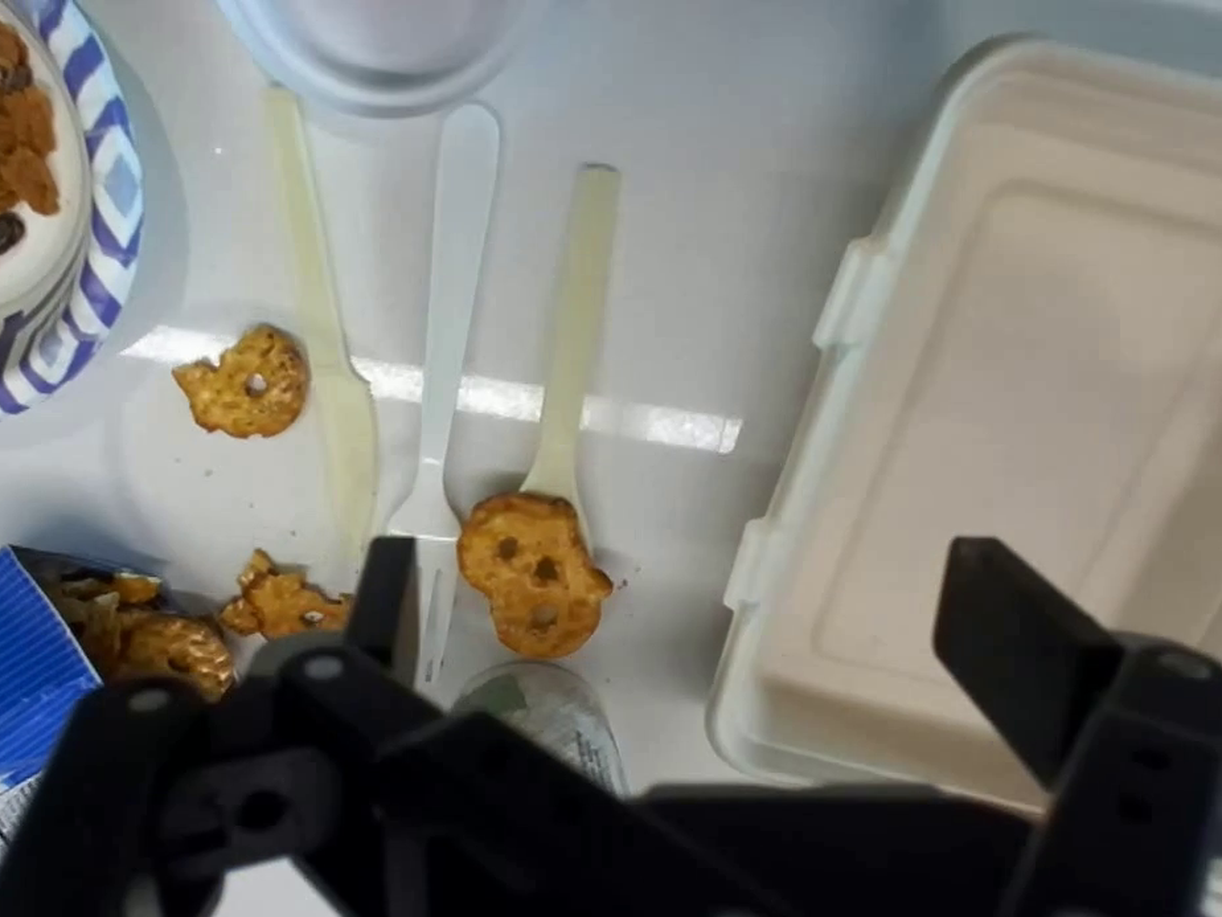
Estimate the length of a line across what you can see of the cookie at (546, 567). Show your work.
Physical span ≈ 3.6 cm
Endpoints: (487, 597), (585, 548)
Span in pixels = sqrt((585 - 487)^2 + (597 - 548)^2) = 110 px
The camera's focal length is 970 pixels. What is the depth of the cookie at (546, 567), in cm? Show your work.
Distance from the camera = focal length * physical span / span in pixels = 970 * 3.6 / 110 = 31.7 cm
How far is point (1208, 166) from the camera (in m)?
0.256
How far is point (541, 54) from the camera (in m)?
0.269
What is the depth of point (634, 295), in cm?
29.3
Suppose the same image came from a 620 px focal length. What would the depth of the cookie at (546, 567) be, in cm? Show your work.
Distance from the camera = focal length * physical span / span in pixels = 620 * 3.6 / 110 = 20.3 cm
